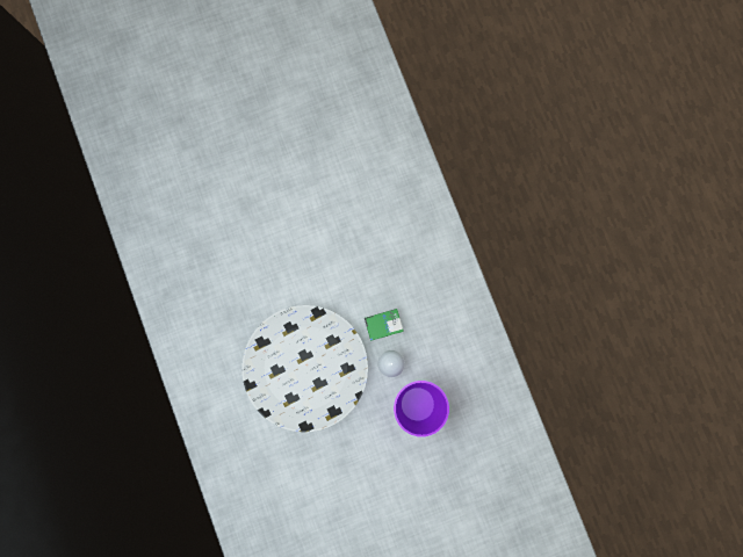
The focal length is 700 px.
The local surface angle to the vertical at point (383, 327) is 90 deg.
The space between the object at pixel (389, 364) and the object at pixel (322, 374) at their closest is 1.6 cm.
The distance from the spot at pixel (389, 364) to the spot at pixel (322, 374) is 11.4 cm.
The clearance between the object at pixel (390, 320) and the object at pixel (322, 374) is 1.3 cm.
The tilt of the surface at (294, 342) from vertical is 90 deg.
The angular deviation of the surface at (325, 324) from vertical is 69 deg.
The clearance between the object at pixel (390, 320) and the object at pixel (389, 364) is 2.3 cm.
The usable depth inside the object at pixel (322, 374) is 1.3 cm.
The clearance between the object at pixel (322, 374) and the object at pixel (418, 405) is 5.6 cm.
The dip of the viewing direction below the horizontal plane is 84 deg.
